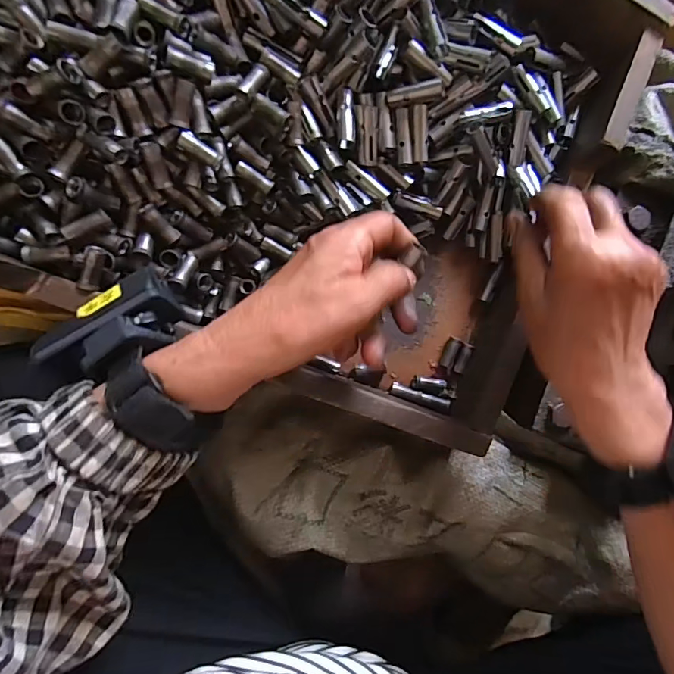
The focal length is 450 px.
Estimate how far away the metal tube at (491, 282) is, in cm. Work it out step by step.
Endpoints: (503, 262), (483, 302)
Real size: about 3.6 cm
Apparent size = sqrt((503 - 483)^2 + (302 - 262)^2) = 45 px
Depth = focal length * real size / apparent size = 450 * 3.6 / 45 = 36.0 cm
